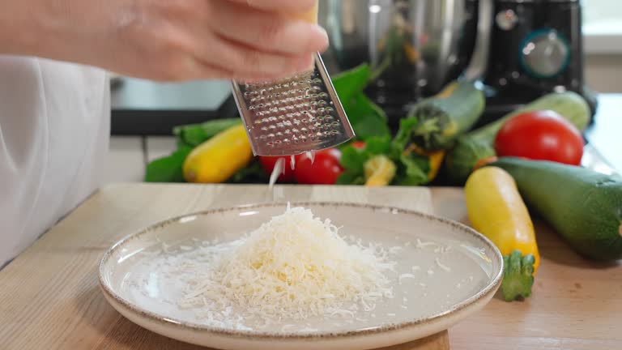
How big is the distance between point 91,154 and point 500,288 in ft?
1.93

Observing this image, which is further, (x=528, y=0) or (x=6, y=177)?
(x=528, y=0)

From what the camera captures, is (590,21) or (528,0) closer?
(528,0)

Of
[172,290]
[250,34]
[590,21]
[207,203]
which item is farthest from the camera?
[590,21]

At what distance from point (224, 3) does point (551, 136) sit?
803mm

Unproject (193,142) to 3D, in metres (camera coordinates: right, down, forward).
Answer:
(-0.22, -0.06, 1.33)

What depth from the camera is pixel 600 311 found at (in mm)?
729

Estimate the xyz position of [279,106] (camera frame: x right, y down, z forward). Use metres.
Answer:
(-0.03, -0.07, 0.73)

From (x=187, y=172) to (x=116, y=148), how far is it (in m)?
0.43

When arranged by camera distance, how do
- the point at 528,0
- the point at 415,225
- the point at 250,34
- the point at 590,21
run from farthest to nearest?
the point at 590,21 → the point at 528,0 → the point at 415,225 → the point at 250,34

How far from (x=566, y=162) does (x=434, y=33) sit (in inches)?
17.6

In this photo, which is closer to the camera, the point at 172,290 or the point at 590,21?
the point at 172,290

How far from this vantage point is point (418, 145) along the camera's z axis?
1.23m

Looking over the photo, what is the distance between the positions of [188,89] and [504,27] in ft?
2.60

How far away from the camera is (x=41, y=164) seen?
86 centimetres

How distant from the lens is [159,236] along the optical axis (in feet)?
2.64

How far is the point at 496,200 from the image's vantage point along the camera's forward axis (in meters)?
0.89

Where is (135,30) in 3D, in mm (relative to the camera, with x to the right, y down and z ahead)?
(-124, -102, 504)

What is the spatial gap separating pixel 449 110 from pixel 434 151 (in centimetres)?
9

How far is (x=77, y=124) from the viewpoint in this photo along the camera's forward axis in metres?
0.94

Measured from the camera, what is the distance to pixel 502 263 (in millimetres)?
669

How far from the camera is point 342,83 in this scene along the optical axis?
1354mm

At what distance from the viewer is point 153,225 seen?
2.63ft
